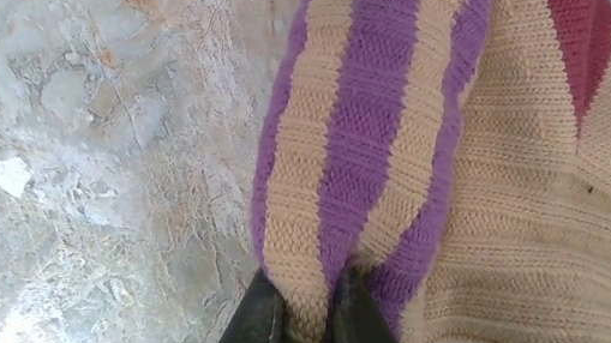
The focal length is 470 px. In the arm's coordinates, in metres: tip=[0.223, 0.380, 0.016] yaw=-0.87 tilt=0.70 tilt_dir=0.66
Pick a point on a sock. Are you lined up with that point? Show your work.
Sock: at (360, 133)
Spot straight below the gripper: (307, 288)
Gap right in the picture ≈ 0.009 m
Gap up in the picture ≈ 0.028 m
Picture right, in the arm's axes = (cos(yaw), sin(yaw)) = (cos(-0.87), sin(-0.87)) = (0.645, -0.764)
Picture up, in the arm's axes = (-sin(yaw), cos(yaw)) = (0.764, 0.645)
Move = gap right × picture right + gap up × picture up = 0.009 × (0.645, -0.764) + 0.028 × (0.764, 0.645) = (0.027, 0.011) m
New position = tip + move = (0.223, 0.380) + (0.027, 0.011) = (0.250, 0.391) m
Distance to move = √(0.027² + 0.011²) = 0.029 m
Lined up (within 0.02 m)? 0.029 ≥ 0.02, so no
